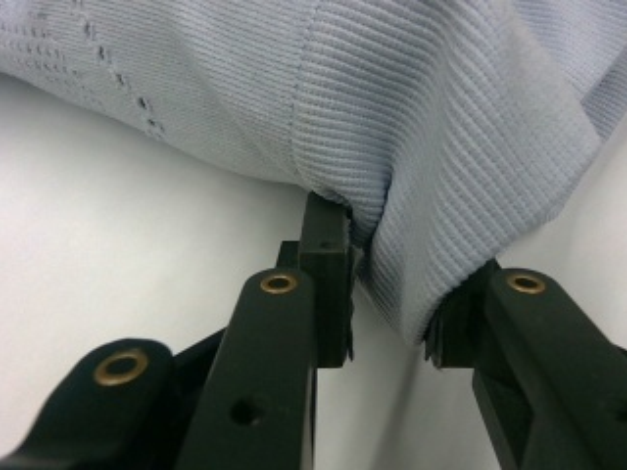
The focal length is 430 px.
Tell me the depth offset from the ribbed cloth at pixel (424, 147) to the spot at (122, 140). Use centimetres. Use a full sentence.
The depth of the spot at (122, 140) exceeds that of the ribbed cloth at pixel (424, 147) by 7 cm.
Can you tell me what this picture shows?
Two black gripper fingers with brass-colored rings are at a bunched-up piece of light blue knit fabric over a white surface.
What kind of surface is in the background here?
It is a plain, smooth white surface.
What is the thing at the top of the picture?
A pale blue knitted cloth
The spot at (481, 292) and the spot at (196, 118): which one is nearer to the camera? Use a full sentence.
In the comparison between the spot at (481, 292) and the spot at (196, 118), the closer to the camera is the spot at (481, 292).
Of the spot at (381, 290) and the spot at (134, 188), which lies nearer to the camera? Use a full sentence.
In the depth comparison of the spot at (381, 290) and the spot at (134, 188), the closer one is the spot at (381, 290).
